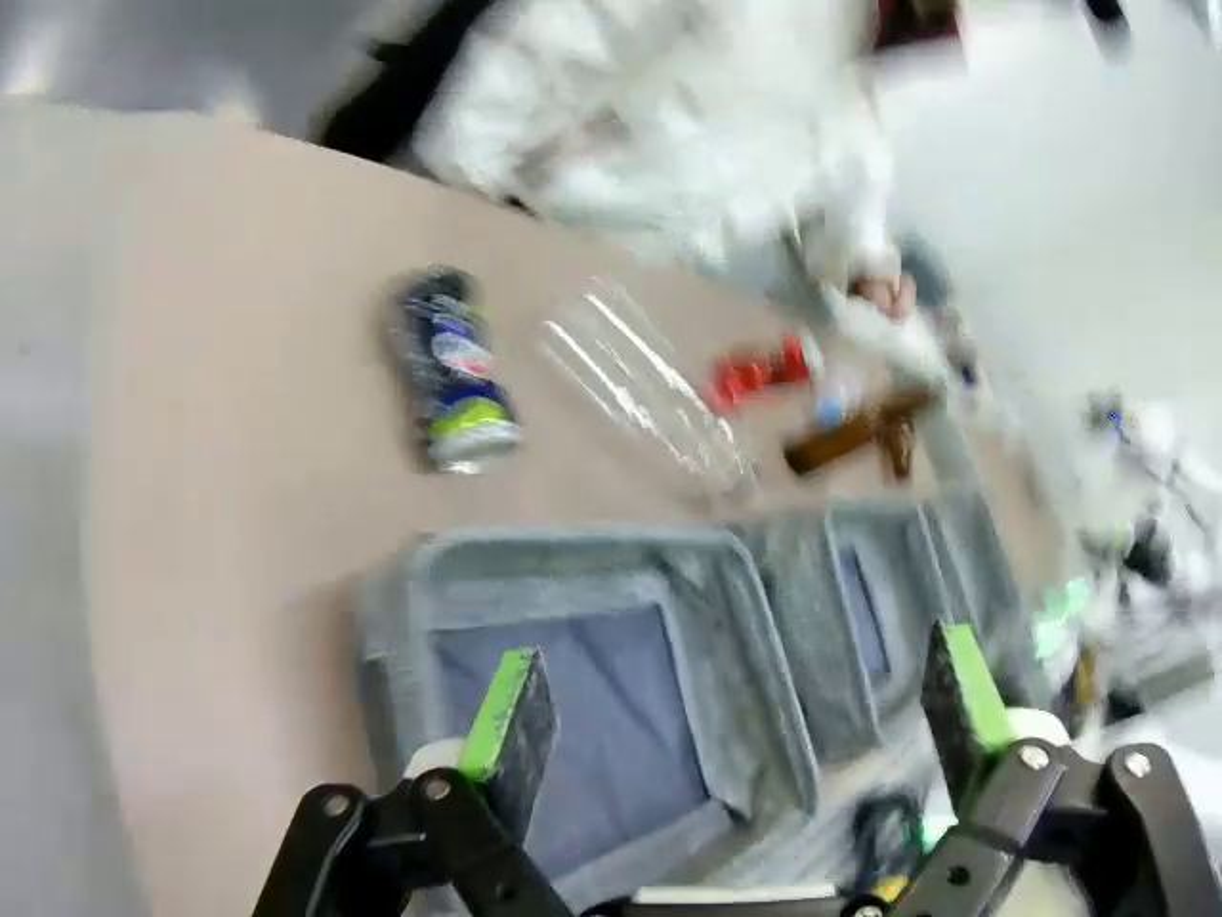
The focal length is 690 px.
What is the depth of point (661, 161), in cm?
72.5
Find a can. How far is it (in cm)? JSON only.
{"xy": [434, 325], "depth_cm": 42.4}
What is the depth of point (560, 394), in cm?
55.1
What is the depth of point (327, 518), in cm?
37.2
